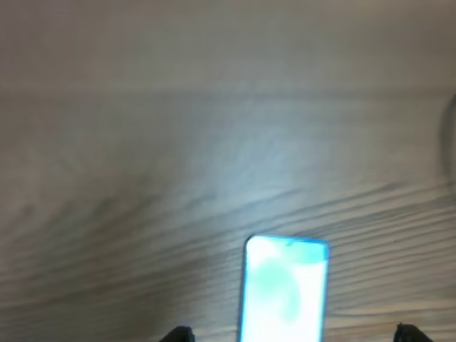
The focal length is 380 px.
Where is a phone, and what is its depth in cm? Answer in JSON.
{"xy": [285, 260], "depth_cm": 34.4}
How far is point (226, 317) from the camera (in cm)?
34.0
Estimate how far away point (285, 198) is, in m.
0.35
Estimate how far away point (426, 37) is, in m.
0.39
